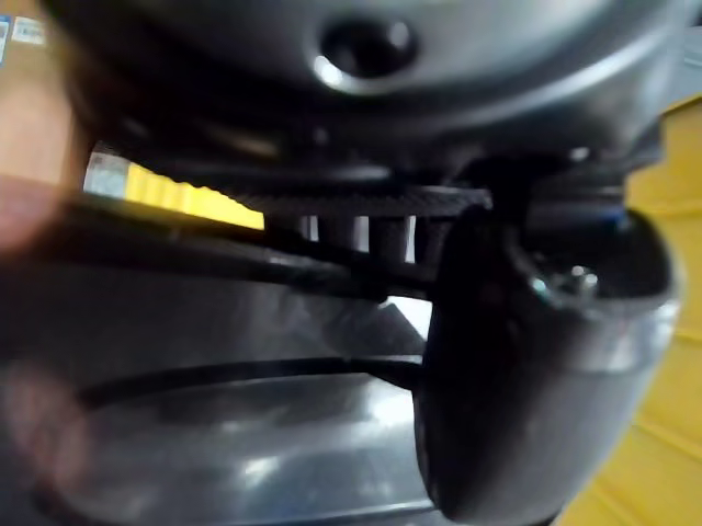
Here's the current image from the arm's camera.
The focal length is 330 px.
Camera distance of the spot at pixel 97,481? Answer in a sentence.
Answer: The camera sees the spot at pixel 97,481 at a depth of 4.6 inches.
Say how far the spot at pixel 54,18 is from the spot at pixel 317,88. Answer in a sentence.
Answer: The distance separating the spot at pixel 54,18 and the spot at pixel 317,88 is roughly 1.4 inches.
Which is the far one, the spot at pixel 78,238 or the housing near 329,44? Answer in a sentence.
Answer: Depth comparison of the spot at pixel 78,238 and the housing near 329,44: the farther is the spot at pixel 78,238.
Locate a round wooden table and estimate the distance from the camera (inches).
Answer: No round wooden table in view, so I can't say.
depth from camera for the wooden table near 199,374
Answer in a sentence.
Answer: I can't tell, because I don't see any wooden table.
